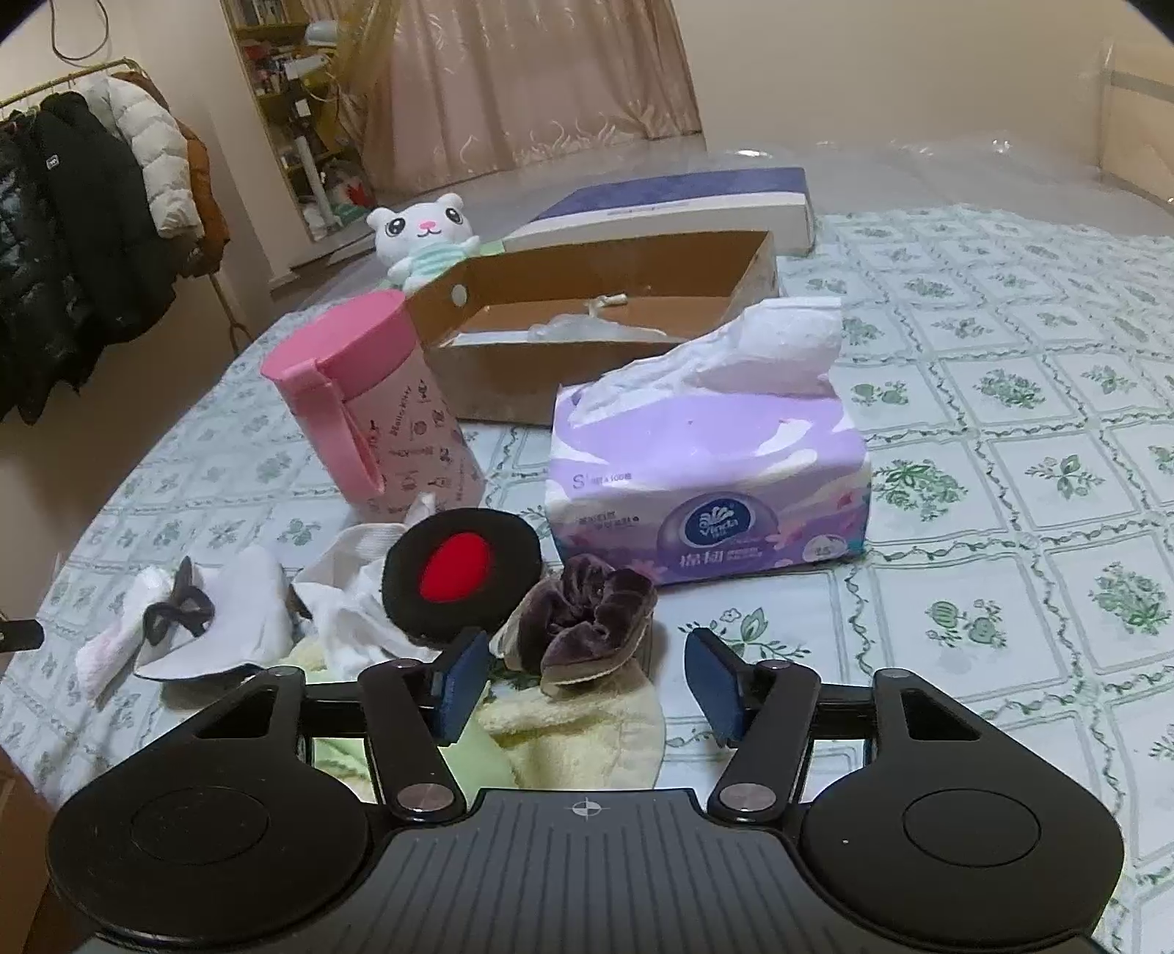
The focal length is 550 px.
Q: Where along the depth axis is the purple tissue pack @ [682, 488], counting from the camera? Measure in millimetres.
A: 211 mm.
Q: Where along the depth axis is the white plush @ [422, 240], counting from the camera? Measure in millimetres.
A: 579 mm.
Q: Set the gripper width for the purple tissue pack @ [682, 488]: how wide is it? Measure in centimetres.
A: 8.0 cm.
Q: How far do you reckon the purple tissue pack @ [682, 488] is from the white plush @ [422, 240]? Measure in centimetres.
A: 53.5 cm.
